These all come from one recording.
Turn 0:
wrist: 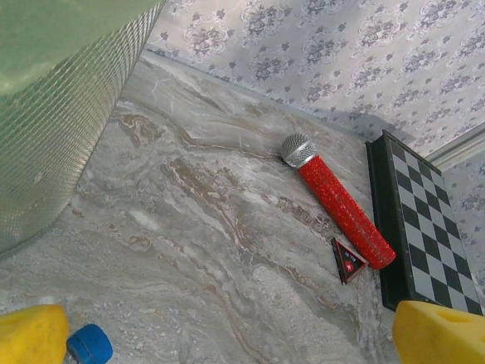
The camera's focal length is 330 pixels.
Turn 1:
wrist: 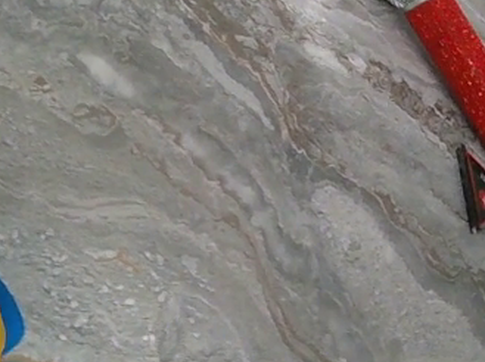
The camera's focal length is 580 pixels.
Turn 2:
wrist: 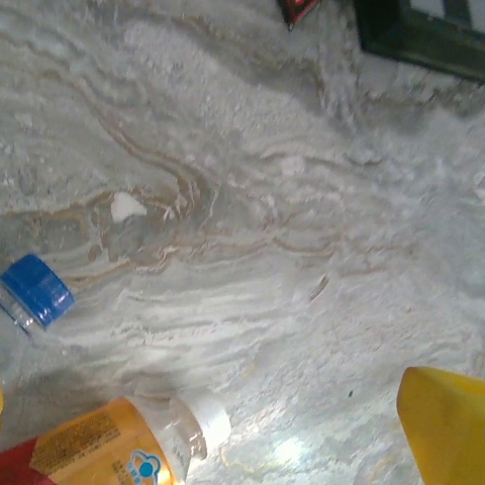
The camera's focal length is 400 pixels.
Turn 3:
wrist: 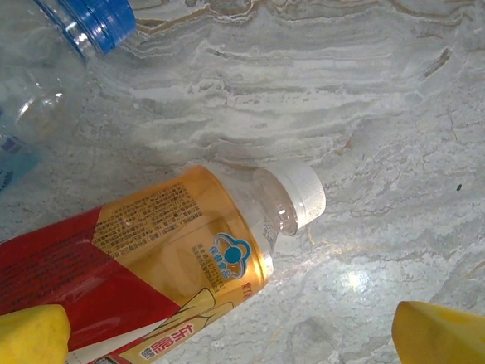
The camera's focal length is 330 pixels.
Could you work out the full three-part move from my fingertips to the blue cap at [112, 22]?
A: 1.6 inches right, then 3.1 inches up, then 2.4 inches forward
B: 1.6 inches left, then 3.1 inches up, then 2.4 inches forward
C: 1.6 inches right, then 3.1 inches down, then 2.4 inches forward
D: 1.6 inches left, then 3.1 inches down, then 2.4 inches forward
B
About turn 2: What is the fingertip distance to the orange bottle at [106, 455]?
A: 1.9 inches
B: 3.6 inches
B
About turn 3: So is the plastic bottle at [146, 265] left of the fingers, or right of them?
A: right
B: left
B
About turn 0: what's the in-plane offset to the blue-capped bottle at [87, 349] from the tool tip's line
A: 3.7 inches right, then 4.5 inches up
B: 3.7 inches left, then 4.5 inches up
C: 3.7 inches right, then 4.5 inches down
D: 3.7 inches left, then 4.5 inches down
D
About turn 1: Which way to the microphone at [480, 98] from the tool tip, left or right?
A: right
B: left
A
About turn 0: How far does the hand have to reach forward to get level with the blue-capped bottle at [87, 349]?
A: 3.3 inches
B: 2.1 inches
A
